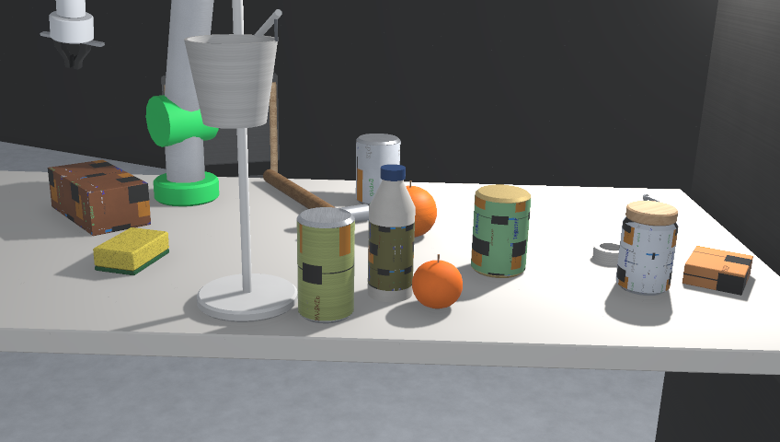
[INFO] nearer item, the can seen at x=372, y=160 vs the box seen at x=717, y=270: box
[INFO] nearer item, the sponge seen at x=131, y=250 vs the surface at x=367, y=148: sponge seen at x=131, y=250
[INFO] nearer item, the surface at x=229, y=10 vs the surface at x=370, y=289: surface at x=370, y=289
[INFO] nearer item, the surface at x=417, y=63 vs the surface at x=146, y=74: surface at x=417, y=63
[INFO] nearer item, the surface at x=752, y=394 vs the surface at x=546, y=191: surface at x=752, y=394
